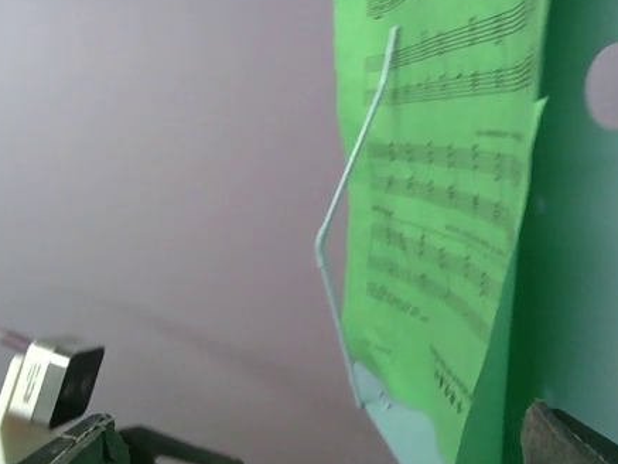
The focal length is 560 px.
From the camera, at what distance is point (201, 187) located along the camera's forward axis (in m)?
0.67

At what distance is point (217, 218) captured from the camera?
0.68 m

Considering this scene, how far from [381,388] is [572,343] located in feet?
0.51

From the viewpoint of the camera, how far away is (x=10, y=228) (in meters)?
0.59

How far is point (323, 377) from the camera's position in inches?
30.20

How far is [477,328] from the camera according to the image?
199mm

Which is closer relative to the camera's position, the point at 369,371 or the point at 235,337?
the point at 369,371

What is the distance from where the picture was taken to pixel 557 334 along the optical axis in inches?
6.18

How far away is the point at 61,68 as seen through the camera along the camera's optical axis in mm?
603

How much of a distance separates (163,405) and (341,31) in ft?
1.75

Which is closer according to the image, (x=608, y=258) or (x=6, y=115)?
(x=608, y=258)

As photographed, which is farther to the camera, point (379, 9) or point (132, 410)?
point (132, 410)

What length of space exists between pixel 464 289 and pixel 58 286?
527mm

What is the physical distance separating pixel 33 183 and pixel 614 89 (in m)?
0.60

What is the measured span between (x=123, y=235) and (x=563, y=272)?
1.849ft

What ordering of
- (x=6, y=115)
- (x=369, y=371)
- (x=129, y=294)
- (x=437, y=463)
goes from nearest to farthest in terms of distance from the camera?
(x=437, y=463), (x=369, y=371), (x=6, y=115), (x=129, y=294)

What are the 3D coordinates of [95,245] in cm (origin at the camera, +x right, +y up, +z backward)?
(-24.0, -1.5, -62.8)

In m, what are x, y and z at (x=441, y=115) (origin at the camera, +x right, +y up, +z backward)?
(0.052, 0.045, -0.216)

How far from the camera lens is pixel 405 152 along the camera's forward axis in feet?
0.83

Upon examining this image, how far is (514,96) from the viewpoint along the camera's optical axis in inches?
6.47

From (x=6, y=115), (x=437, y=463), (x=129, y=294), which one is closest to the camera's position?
(x=437, y=463)

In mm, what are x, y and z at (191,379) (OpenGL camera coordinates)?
(-146, -185, -687)

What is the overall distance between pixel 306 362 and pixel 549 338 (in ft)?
2.02
